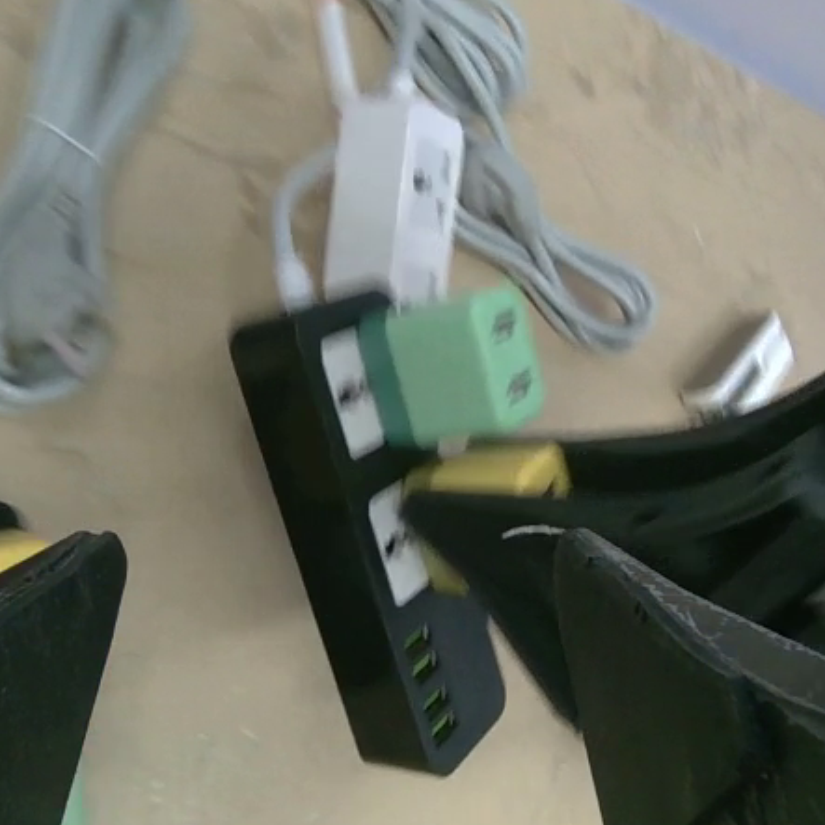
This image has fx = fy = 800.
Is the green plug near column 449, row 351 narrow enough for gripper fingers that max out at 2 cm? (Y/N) N
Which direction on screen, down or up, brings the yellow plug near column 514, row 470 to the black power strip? down
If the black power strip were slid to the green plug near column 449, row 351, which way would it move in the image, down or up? up
